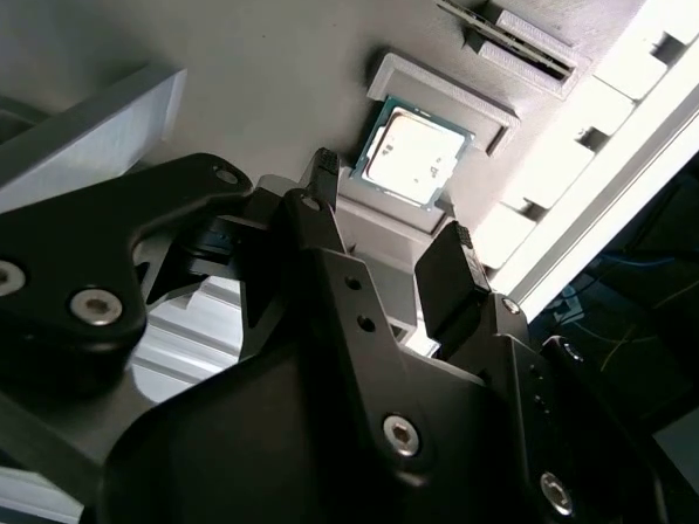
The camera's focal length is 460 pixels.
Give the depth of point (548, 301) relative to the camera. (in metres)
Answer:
about 0.243 m
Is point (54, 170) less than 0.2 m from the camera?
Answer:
yes
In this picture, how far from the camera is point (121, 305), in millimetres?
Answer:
about 68 mm
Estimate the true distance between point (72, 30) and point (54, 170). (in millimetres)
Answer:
about 93 mm
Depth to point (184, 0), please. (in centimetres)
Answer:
about 16.7 cm
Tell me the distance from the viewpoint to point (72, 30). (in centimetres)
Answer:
about 17.6 cm
